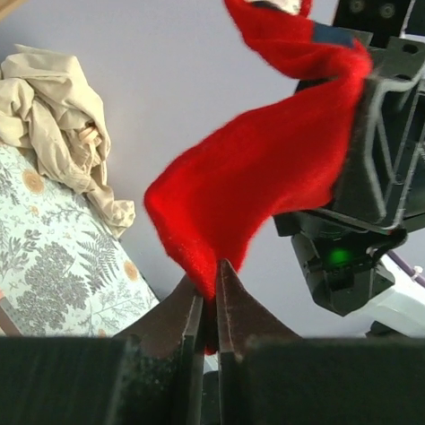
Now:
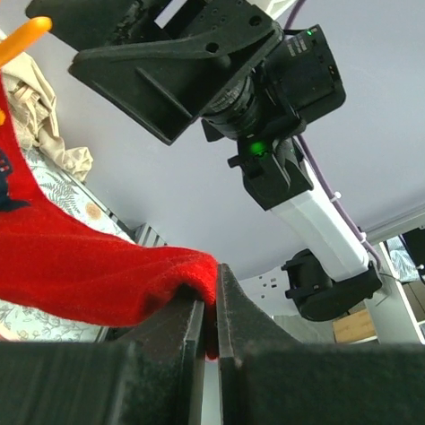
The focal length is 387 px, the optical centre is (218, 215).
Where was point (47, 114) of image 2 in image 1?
[99, 162]
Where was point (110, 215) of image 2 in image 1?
[143, 279]
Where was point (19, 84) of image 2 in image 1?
[87, 124]
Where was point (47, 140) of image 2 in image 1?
[95, 187]
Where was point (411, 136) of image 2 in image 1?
out of view
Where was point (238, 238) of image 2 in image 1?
hidden
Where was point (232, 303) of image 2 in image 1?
on the gripper
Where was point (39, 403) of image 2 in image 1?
on the gripper
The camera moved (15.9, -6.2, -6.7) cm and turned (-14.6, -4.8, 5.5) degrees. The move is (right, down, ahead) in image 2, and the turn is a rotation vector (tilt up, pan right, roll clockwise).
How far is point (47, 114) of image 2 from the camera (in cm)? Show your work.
Match in image 1: (99, 162)
Lens distortion: small
Without the rotation = (99, 162) rotated by (14.6, 4.8, -5.5) degrees = (118, 69)
Disparity in x = 118 - 47 = 71 px
Pixels from centre = 118 - 218 = -100 px
Depth = (focal length * move right - pixels from centre * move ahead) / disparity = (387 * 15.9 - (-100) * (-6.7)) / 71 = (6153.3 - 670) / 71 = 5483.3 / 71 = 77.2 cm
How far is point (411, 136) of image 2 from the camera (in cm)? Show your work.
Match in image 1: out of view, so can't triangulate
Depth ≈ 74.2 cm
